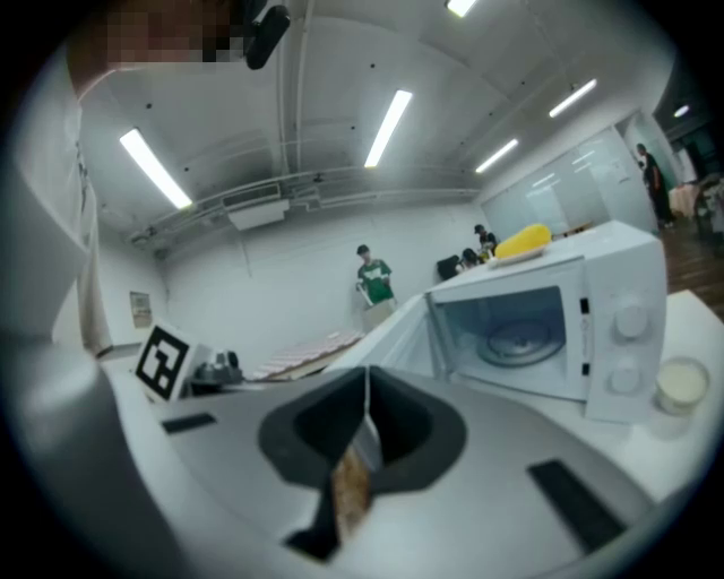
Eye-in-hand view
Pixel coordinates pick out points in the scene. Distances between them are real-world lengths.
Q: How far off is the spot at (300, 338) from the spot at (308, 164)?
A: about 325.5 centimeters
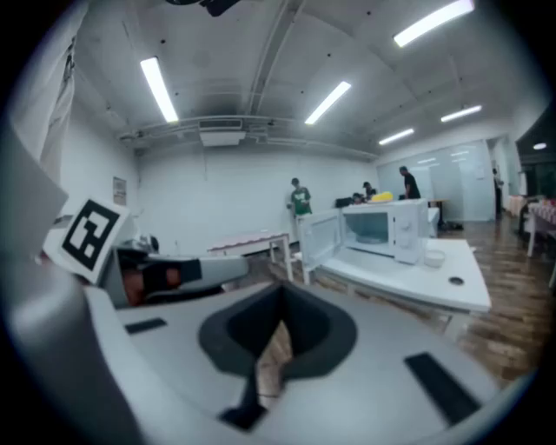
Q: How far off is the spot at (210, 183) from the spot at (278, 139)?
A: about 198.9 centimeters
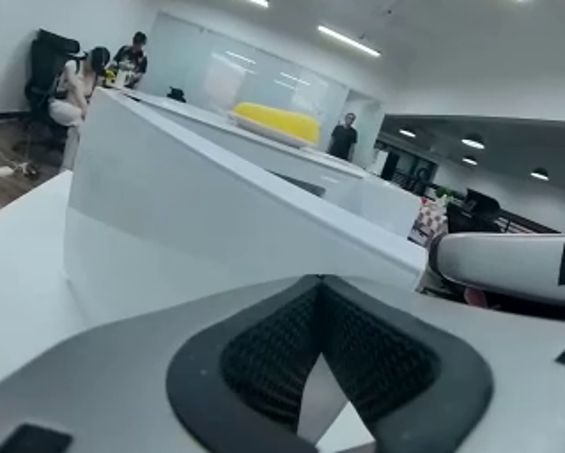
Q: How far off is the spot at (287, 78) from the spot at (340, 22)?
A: about 164.0 centimeters
